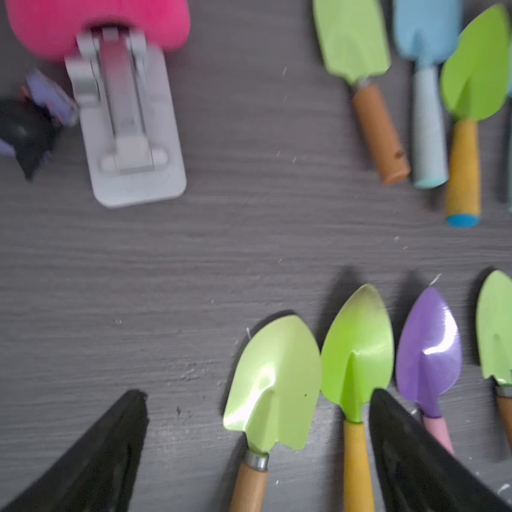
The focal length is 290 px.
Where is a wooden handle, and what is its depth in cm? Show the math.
Location: (380, 135)
Edge pixels: (362, 87), (398, 181)
Apparent size = √((398 − 362)² + (181 − 87)²) = 101 px
True size ≈ 8.1 cm
Depth = focal length × true size / apparent size = 290 × 8.1 / 101 = 23.3 cm
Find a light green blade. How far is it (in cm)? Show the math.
Location: (278, 374)
Edge pixels: (234, 373), (318, 395)
Apparent size = √((318 − 234)² + (395 − 373)²) = 87 px
True size ≈ 7.1 cm
Depth = focal length × true size / apparent size = 290 × 7.1 / 87 = 23.7 cm
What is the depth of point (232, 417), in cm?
22.4
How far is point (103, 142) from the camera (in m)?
0.19
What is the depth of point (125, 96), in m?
0.18
